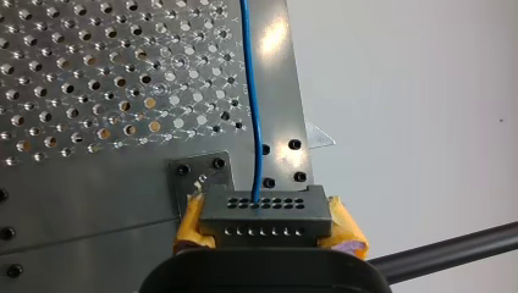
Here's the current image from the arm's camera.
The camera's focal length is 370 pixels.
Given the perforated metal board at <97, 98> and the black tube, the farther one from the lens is the black tube.
